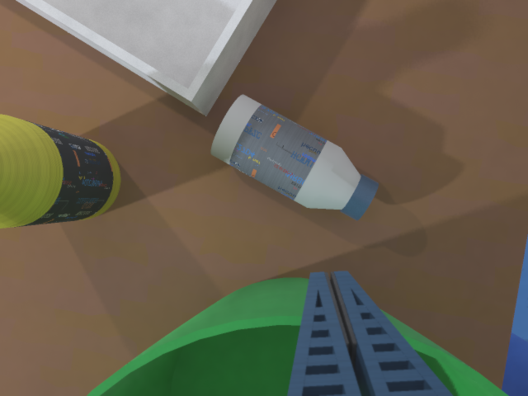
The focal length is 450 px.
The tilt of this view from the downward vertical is 3°.
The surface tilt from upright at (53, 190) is 0°.
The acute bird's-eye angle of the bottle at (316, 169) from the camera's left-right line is 29°.
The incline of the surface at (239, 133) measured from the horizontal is 7°.
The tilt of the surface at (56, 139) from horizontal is 90°.
